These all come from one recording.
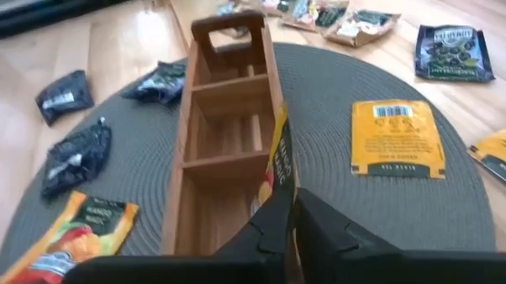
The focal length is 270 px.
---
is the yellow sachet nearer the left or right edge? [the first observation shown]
Right.
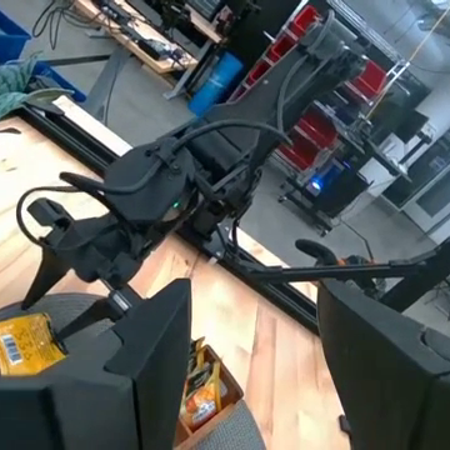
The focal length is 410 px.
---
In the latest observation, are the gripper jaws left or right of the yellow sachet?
Right.
